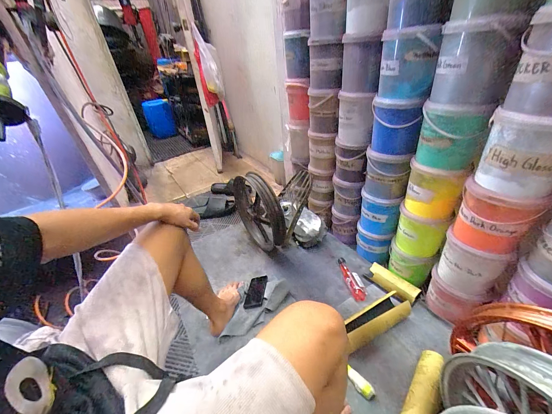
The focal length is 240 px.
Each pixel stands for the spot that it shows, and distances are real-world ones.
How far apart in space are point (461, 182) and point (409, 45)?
1.233 feet

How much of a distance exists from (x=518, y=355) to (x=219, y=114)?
2469 mm

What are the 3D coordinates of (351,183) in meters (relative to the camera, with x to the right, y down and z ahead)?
(0.310, -0.094, 0.988)

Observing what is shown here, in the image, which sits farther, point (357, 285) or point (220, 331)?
point (357, 285)

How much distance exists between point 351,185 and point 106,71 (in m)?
2.09

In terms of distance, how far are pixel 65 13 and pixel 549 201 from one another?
2.43 m

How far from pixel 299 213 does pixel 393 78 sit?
0.66 meters

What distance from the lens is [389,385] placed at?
0.68m

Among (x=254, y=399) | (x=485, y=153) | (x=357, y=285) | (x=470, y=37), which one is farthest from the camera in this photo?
(x=357, y=285)

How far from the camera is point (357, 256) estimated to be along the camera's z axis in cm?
108.5

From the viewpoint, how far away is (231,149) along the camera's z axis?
2684 mm

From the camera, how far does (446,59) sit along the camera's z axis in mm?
547

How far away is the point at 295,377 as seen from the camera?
0.32m

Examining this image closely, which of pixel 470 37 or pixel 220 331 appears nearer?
pixel 470 37

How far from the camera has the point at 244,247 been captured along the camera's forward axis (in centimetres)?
123.5

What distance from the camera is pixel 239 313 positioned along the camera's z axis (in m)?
0.91

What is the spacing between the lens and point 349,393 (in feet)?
2.21

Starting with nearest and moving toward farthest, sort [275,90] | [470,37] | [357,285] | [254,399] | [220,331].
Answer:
[254,399] < [470,37] < [220,331] < [357,285] < [275,90]

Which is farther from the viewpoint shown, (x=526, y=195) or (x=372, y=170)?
(x=372, y=170)

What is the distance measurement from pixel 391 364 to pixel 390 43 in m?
0.90

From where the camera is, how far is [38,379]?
241 millimetres

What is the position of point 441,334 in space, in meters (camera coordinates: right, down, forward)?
(0.522, 0.402, 0.764)

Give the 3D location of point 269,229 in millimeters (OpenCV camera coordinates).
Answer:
(-33, 123, 1317)
